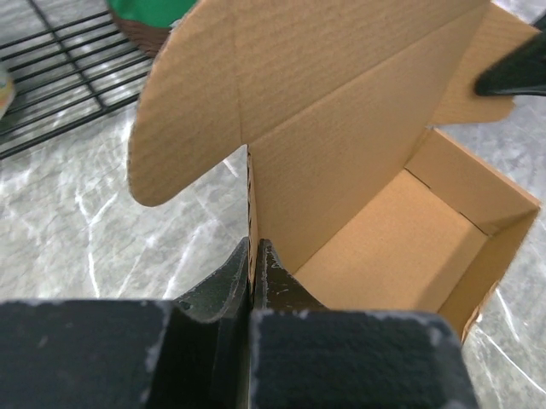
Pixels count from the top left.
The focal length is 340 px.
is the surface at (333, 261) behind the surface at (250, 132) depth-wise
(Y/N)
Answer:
Y
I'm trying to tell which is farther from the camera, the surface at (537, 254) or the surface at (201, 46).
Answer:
The surface at (537, 254)
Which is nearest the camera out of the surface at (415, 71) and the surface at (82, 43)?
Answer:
The surface at (415, 71)
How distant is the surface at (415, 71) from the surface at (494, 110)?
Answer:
~0.097 meters
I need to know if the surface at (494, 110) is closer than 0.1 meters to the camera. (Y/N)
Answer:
N
